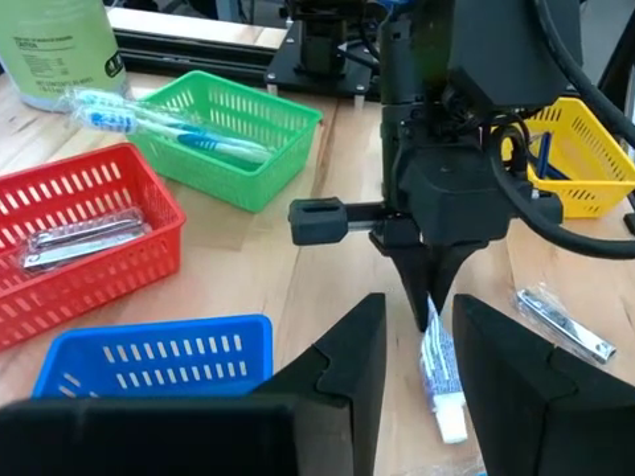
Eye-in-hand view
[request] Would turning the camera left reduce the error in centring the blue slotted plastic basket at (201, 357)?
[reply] yes
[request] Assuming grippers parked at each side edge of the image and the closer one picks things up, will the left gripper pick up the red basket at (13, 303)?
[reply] yes
